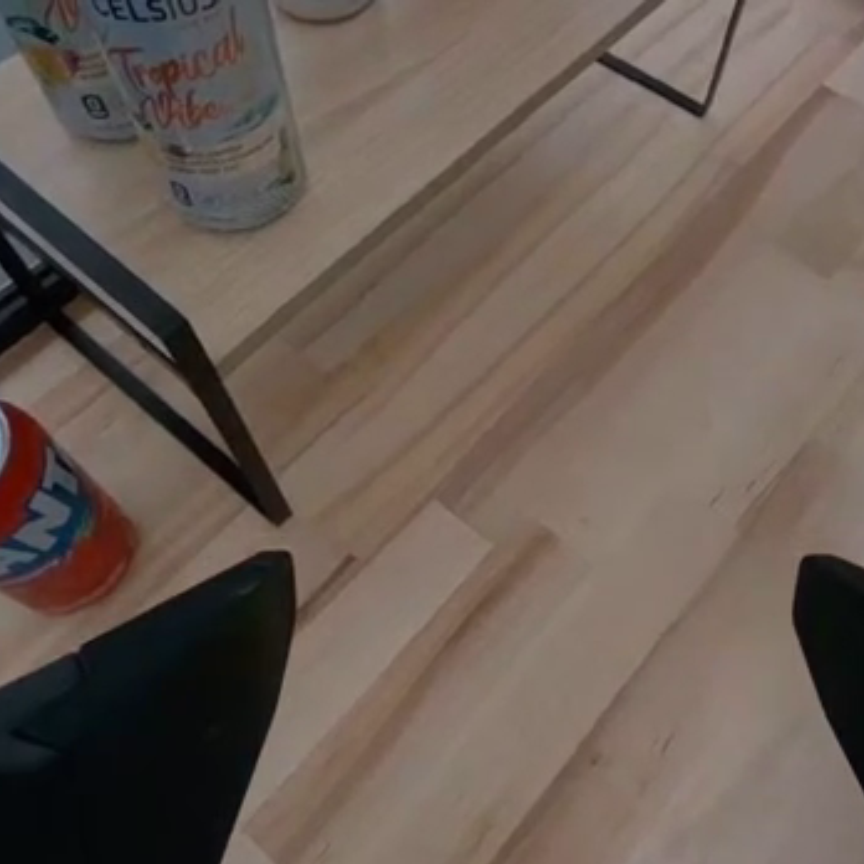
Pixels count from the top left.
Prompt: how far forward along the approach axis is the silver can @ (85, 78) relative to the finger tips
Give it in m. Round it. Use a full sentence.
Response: Moving straight along its axis, the tool tip reaches the level of the silver can @ (85, 78) after 0.24 m.

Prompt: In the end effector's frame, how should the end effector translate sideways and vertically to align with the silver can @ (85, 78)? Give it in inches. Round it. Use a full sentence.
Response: It's 6 in left and 3 in up in the gripper's frame.

